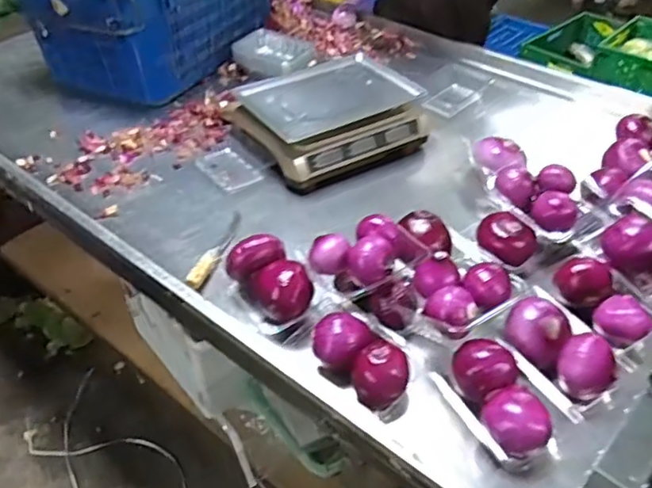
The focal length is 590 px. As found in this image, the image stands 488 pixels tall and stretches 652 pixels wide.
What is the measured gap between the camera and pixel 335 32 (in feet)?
4.37

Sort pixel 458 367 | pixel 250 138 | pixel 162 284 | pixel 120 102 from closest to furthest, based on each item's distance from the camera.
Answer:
pixel 458 367, pixel 162 284, pixel 250 138, pixel 120 102

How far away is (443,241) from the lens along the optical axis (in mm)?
836

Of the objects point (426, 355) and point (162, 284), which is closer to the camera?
point (426, 355)

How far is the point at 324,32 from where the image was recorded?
133.5cm

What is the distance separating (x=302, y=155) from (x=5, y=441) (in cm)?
96.9

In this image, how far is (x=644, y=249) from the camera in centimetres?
74.1

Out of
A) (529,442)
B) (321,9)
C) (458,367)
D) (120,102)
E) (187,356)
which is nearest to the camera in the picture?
(529,442)

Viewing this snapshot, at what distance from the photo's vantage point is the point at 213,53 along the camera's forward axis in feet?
4.12

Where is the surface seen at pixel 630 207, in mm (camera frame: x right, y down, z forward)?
(408, -49, 796)

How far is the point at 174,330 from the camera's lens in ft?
3.04

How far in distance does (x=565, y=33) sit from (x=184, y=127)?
45.25 inches

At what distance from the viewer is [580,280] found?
78.0cm

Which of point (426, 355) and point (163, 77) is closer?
point (426, 355)

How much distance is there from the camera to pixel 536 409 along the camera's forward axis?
652 millimetres

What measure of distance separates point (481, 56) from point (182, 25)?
1.906 ft

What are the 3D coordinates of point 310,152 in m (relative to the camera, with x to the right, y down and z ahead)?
(-0.026, -0.152, 0.982)

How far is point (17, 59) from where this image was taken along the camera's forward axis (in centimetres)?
133.6

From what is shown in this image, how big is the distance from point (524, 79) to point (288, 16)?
0.56m

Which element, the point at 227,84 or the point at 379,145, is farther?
the point at 227,84

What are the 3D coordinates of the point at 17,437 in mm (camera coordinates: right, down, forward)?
(-696, 438, 1339)

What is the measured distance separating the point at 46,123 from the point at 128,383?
617mm

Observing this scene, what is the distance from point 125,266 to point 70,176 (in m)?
0.26
